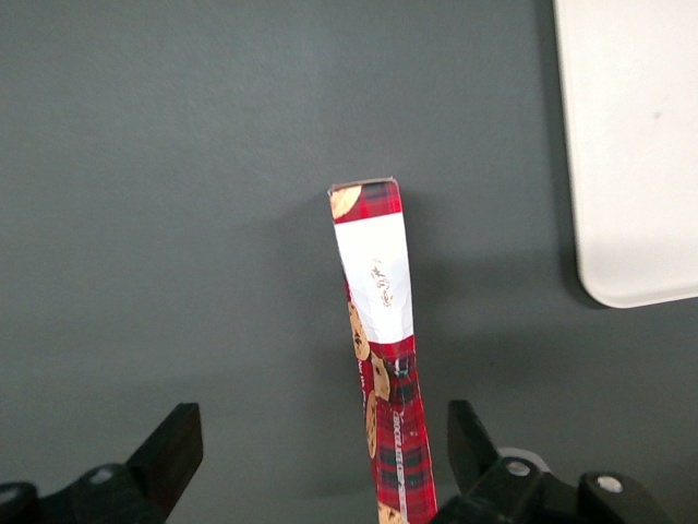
Depth estimate for the spot at (444, 109), please. Answer in cm. Tell me briefly.
Answer:
Estimated at 30.5 cm.
Need the closer of the spot at (276, 108) and the box seen at (378, 329) to the camera. Tell me briefly.
Answer:
I'd say the box seen at (378, 329).
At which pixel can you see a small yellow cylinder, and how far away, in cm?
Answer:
I can't see the small yellow cylinder here.
How far into the scene is the tray seen at (644, 143), counting from the camera, in cm? Tell me briefly.
Answer:
It's roughly 30.5 cm from the lens.
